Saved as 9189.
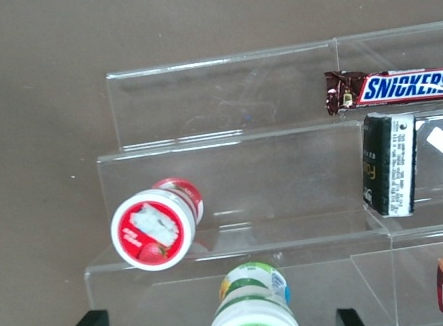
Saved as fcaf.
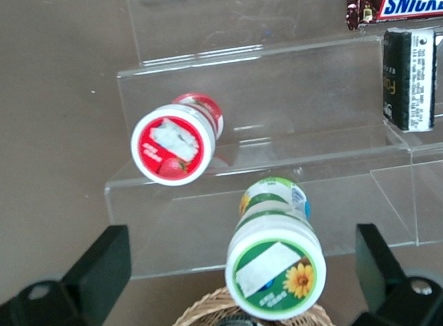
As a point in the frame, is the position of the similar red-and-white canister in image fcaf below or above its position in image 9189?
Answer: above
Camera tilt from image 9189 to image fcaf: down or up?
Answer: down
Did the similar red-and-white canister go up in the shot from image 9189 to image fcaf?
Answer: yes
